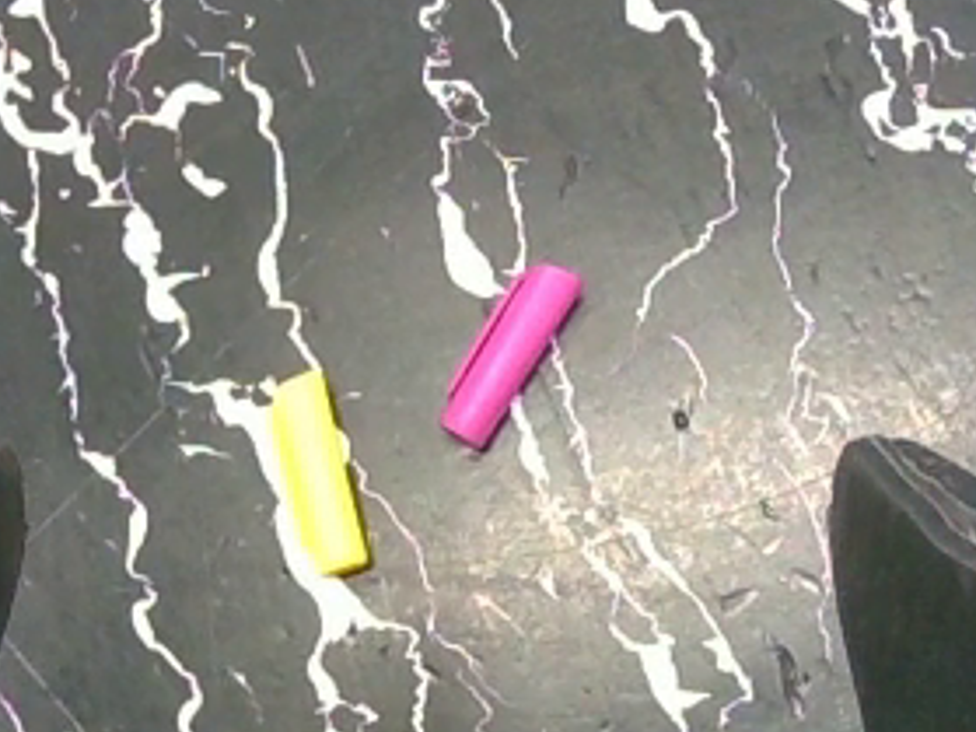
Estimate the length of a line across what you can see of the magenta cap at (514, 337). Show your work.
Real span ≈ 4.2 cm
Edges: (454, 436), (559, 266)
Span in the image = √((559 - 454)² + (436 - 266)²) = 200 px
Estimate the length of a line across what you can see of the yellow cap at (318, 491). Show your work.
Real span ≈ 4.2 cm
Edges: (290, 380), (339, 574)
Span in the image = √((339 - 290)² + (574 - 380)²) = 200 px
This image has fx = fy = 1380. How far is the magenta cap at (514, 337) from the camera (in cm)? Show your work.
Depth = focal length × real span / span in the image = 1380 × 4.2 / 200 = 29.0 cm
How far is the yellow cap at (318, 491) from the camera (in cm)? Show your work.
Depth = focal length × real span / span in the image = 1380 × 4.2 / 200 = 29.0 cm
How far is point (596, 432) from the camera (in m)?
0.293
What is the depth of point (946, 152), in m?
0.301
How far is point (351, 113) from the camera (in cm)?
31.9
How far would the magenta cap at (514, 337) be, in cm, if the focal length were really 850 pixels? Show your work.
Depth = focal length × real span / span in the image = 850 × 4.2 / 200 = 17.9 cm
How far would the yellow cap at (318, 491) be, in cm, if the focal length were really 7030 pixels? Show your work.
Depth = focal length × real span / span in the image = 7030 × 4.2 / 200 = 147.6 cm
